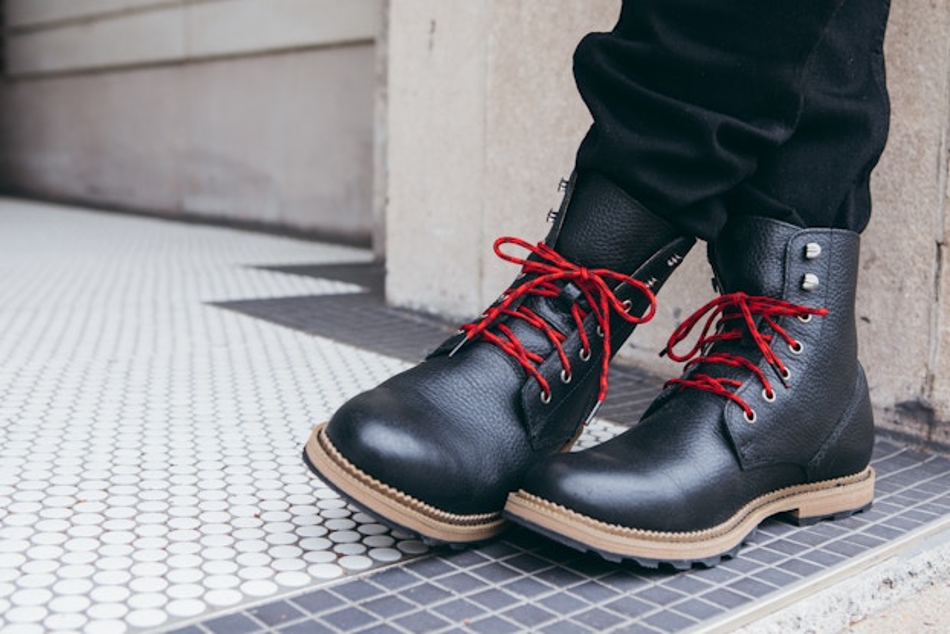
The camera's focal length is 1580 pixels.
The object referred to as the black leather boot near (503, 376) is roughly 0.3 m long.
Tip to tip, the lugged outsole near (691, 541) measures about 0.3 m.
The z-distance from the camera to the boot tongue near (607, 226) is 1.3 m.
From the viewpoint of this photo, the lugged outsole near (691, 541) is 1.2 m away.
The depth of the black leather boot near (503, 376) is 1.2 m.
From where the picture was taken, the red shoelace near (550, 287) is about 1.3 m away.
